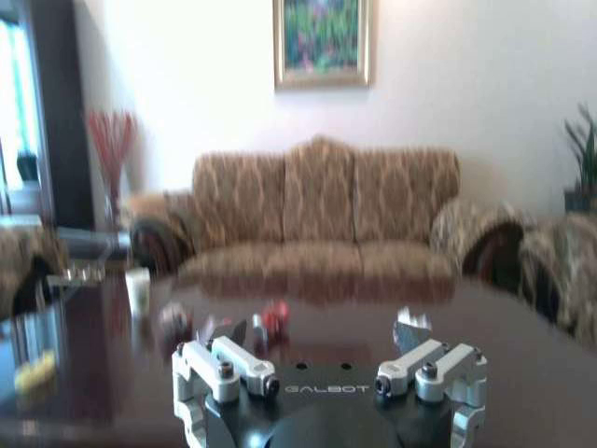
1. Which of the cup at [138, 288] or the spot at [394, 21] is the shorter distance from the camera?
The cup at [138, 288] is closest.
2. At what distance from the camera does the spot at [528, 105] appear, in m?
2.37 m, roughly.
3. Relative to the camera, is the spot at [367, 161] nearer than the spot at [394, 277]? (yes/no)
no
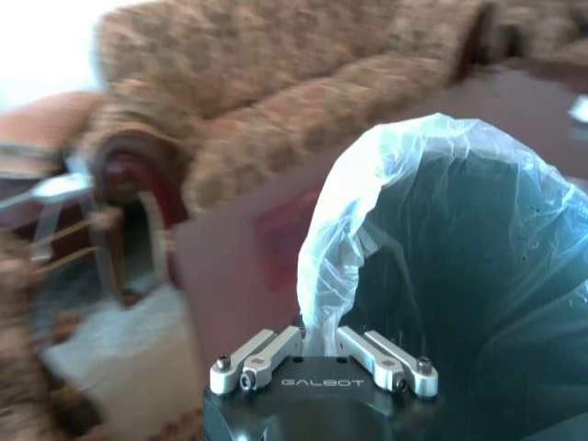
4. Which of the spot at [531, 221] or the spot at [430, 33] is the shorter distance from the camera?
The spot at [531, 221] is closest.
5. At what distance from the camera does the bin at [459, 275] appear, in m?
0.30 m, roughly.
6. Relative to the camera, is the spot at [82, 149] nearer than the spot at [141, 267]? (yes/no)
yes
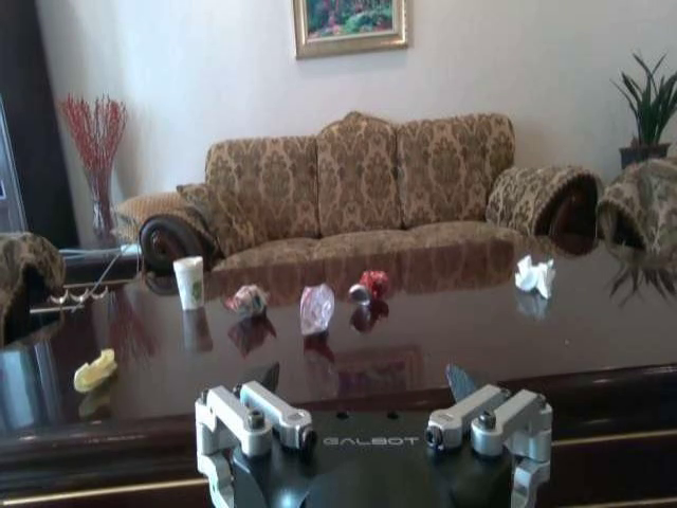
7. Which of the cup at [189, 282] or the spot at [266, 101] is the shorter distance from the camera?
The cup at [189, 282] is closest.
8. At what distance from the camera does the spot at [308, 195] appear, in m?
2.28 m, roughly.
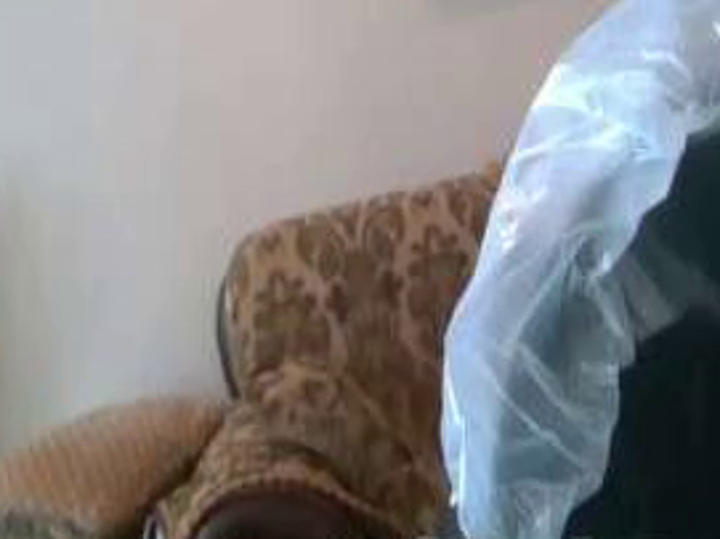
9. Which of the spot at [22, 519] or the spot at [9, 298] is the shorter distance from the camera?
The spot at [22, 519] is closest.
10. At what distance from the camera does the spot at [399, 107] appear, in m?
2.37 m, roughly.
